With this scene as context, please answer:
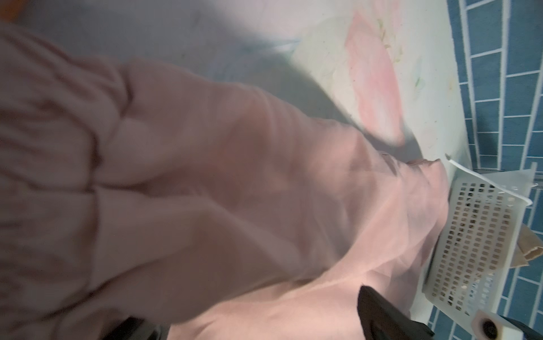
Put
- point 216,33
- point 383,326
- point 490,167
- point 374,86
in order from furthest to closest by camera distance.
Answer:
point 490,167
point 374,86
point 216,33
point 383,326

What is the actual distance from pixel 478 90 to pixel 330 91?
1.449 feet

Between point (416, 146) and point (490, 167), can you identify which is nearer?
point (416, 146)

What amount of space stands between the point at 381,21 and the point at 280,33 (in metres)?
0.127

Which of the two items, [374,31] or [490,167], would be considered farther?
[490,167]

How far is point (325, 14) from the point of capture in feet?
0.434

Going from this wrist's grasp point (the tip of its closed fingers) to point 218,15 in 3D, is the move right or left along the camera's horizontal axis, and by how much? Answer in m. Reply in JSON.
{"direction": "left", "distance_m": 0.022}

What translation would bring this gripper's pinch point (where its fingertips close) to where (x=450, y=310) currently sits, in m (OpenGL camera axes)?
(0.385, -0.190, -0.296)

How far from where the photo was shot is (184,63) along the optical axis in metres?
0.087

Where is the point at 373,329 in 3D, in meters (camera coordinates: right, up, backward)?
(0.046, -0.057, -0.080)

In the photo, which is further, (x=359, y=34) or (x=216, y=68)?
(x=359, y=34)

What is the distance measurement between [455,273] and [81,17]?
2.014 ft

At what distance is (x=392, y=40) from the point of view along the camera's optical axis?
191mm

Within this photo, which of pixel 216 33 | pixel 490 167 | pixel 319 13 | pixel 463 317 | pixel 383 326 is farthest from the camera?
pixel 490 167

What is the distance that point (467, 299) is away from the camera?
0.372m

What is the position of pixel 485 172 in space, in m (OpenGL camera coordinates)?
(0.689, 0.036, -0.593)

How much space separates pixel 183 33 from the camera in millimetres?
85

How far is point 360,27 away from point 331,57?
0.045 metres

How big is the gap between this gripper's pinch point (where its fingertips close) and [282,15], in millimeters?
146

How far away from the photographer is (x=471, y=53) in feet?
1.052

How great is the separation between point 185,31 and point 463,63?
0.483 m

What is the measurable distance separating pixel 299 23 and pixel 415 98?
0.708ft

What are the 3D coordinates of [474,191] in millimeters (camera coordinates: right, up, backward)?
(442, -14, -400)

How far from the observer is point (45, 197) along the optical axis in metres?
0.060

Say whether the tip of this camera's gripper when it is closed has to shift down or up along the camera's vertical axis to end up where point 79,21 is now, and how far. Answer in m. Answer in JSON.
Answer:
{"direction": "up", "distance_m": 0.104}

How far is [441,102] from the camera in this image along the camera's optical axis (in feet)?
1.020

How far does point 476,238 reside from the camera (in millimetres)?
381
